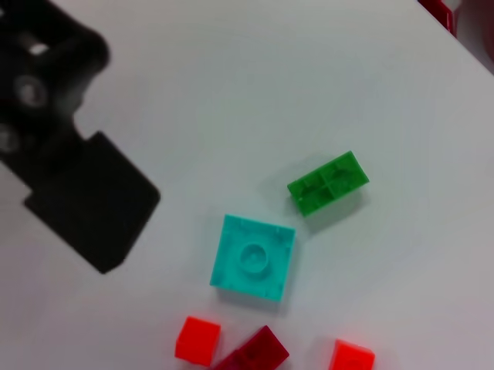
Edge to edge, how wide is the green block seen at (340, 176)? Tell me briefly. -> 1.5 cm
Edge to edge, how wide is the teal square block seen at (255, 250)? Tell me briefly. -> 3.1 cm
The green block seen at (340, 176), length end to end? Tell me briefly. -> I'd say 3.2 cm.
